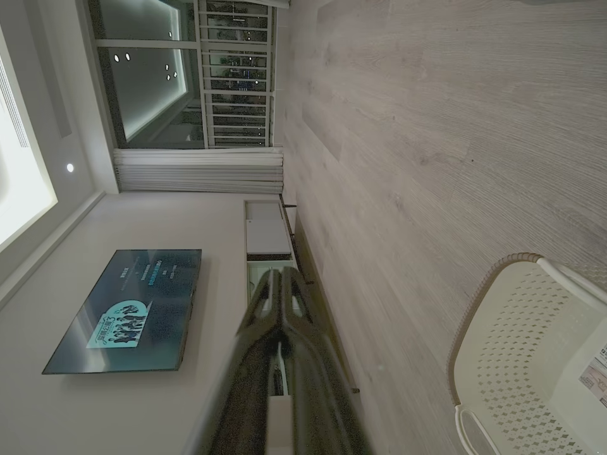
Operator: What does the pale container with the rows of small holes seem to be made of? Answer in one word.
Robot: Plastic
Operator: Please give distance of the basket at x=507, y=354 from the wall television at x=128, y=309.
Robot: Just about 1.87 metres.
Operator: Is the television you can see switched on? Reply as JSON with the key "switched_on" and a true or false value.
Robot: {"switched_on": true}
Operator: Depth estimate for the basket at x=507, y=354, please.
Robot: Maybe 0.53 metres.
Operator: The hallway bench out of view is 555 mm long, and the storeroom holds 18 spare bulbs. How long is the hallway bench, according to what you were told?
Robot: The hallway bench is 555 mm long.
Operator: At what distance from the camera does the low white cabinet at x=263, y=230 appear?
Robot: The low white cabinet at x=263, y=230 sits about 2.44 metres away.
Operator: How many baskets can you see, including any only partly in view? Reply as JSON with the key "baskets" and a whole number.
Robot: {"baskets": 1}
